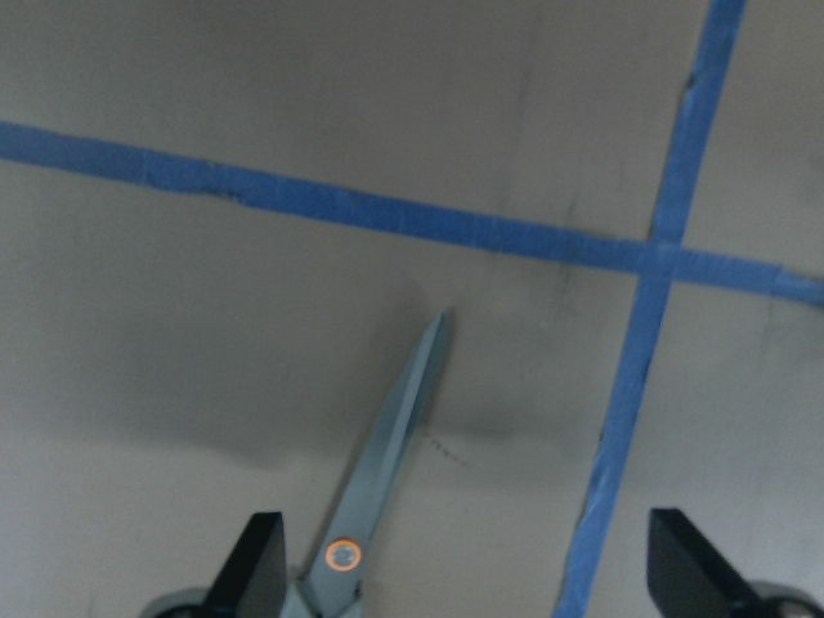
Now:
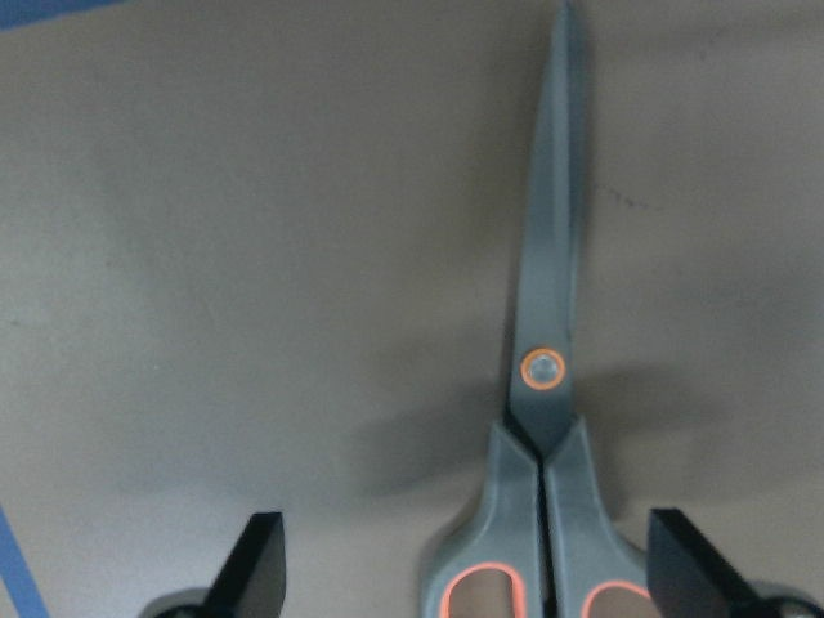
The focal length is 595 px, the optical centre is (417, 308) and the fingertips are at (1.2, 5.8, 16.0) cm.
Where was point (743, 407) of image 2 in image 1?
out of view
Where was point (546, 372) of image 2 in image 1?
[344, 559]
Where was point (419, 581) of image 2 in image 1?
out of view
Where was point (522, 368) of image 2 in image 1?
[327, 550]
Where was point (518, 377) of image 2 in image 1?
[322, 556]
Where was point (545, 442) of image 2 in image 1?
[328, 608]
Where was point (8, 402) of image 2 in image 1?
out of view
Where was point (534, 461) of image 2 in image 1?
out of view
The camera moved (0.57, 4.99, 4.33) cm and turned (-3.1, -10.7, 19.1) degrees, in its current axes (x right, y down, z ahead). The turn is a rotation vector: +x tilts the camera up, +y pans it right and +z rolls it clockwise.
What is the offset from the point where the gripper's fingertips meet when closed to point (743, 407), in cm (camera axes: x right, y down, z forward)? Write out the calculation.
Match in image 1: out of view, so can't triangulate
Depth by eye ≈ 15.2 cm
Right of the camera = (x − centre x) × depth / focal length = (743 − 417) × 15.2 / 595 = 8.3 cm
Down from the camera = (y − centre y) × depth / focal length = (407 − 308) × 15.2 / 595 = 2.5 cm
Offset = (right, down, depth) − fingertips = (8.3, 2.5, 15.2) − (1.2, 5.8, 16.0) = (7.1, -3.3, -0.8) cm
Between the fingers? no
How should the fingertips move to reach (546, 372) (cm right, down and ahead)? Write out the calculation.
Match in image 1: (344, 559)
Lens distortion: small
Corrected for the turn = (344, 559) rotated by (3.1, 10.7, -19.1) degrees = (534, 516)
Disparity in y = 516 − 372 = 144 px
Pixels from centre = 516 − 308 = 208 px
Depth = (focal length × move down − pixels from centre × move ahead) / disparity = (595 × 4.99 − 208 × 4.33) / 144 = (2969.05 − 900.64) / 144 = 2068.41 / 144 = 14.4 cm
Right of the camera = (x − centre x) × depth / focal length = (546 − 417) × 14.4 / 595 = 3.1 cm
Down from the camera = (y − centre y) × depth / focal length = (372 − 308) × 14.4 / 595 = 1.5 cm
Offset = (right, down, depth) − fingertips = (3.1, 1.5, 14.4) − (1.2, 5.8, 16.0) = (1.9, -4.3, -1.6) cm
Between the fingers? no
